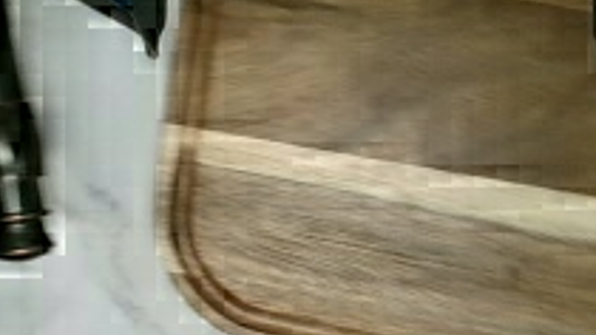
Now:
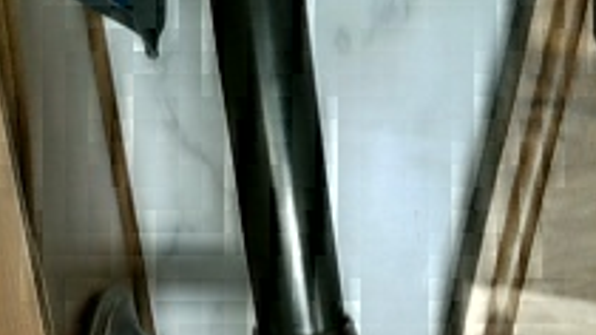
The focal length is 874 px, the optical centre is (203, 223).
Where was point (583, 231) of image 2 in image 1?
[240, 85]
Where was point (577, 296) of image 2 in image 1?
[239, 133]
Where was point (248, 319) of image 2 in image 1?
hidden
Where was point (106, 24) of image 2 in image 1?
out of view
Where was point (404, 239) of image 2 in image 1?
[127, 100]
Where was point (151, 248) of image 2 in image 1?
out of view
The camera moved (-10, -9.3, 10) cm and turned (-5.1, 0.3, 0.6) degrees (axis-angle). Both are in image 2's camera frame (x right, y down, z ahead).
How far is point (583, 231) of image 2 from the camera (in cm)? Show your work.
Match in image 1: (240, 85)
Lens distortion: small
With the camera's turn undone = (240, 85) rotated by (5.1, -0.3, -0.6) degrees = (234, 4)
Parallax in x = 234 − 583 = -349 px
Pixels from centre = 234 − 203 = 31 px
Depth = (focal length × move right − pixels from centre × move ahead) / parallax = (874 × (-10) − 31 × 10) / (-349) = (-8740 − 310) / (-349) = -9050 / (-349) = 25.9 cm
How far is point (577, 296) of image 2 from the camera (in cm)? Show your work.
Match in image 1: (239, 133)
Lens distortion: small
With the camera's turn undone = (239, 133) rotated by (5.1, -0.3, -0.6) degrees = (233, 53)
Parallax in x = 233 − 577 = -344 px
Pixels from centre = 233 − 203 = 30 px
Depth = (focal length × move right − pixels from centre × move ahead) / parallax = (874 × (-10) − 30 × 10) / (-344) = (-8740 − 300) / (-344) = -9040 / (-344) = 26.3 cm
